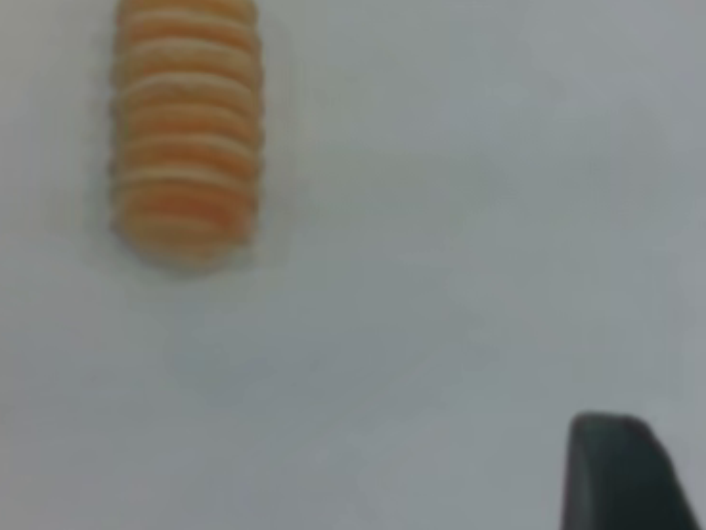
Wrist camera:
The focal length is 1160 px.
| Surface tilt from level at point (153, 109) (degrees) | 18° |
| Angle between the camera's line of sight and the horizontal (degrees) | 61° |
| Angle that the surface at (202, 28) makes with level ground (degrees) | 11° |
